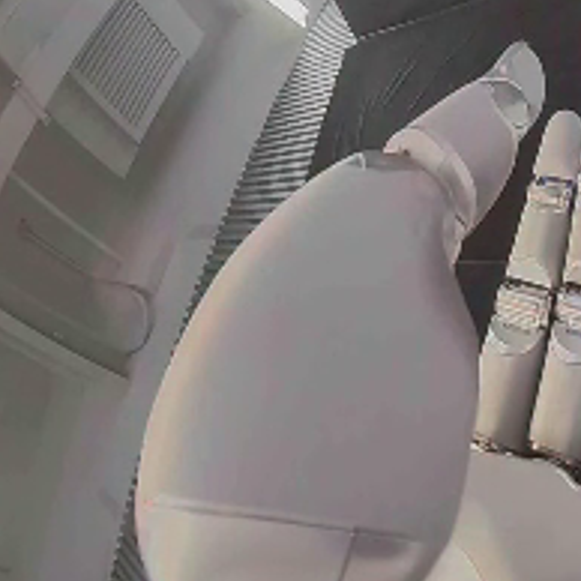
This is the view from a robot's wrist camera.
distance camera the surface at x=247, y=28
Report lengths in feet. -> 7.2
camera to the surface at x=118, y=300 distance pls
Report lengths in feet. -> 5.7
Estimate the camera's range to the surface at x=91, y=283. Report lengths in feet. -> 5.5
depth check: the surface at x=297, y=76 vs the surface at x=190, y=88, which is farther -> surface at x=190, y=88
